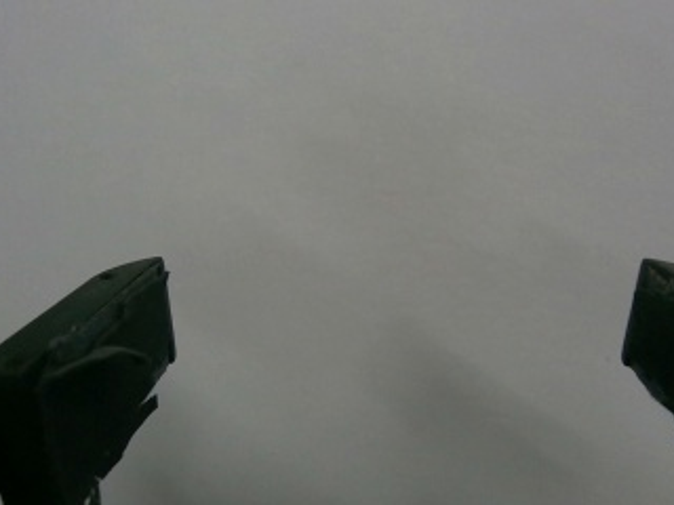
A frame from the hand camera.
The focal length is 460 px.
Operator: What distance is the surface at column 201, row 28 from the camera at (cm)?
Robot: 21.6 centimetres.
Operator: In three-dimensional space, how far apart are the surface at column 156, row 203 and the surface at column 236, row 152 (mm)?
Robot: 37 millimetres.
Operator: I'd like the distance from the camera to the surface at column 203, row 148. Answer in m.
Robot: 0.187 metres.
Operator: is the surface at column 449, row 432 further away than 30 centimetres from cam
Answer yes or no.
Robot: No.
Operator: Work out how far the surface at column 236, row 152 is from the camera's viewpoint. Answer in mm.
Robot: 186 millimetres.
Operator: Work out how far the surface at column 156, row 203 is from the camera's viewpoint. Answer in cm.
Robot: 17.8 centimetres.
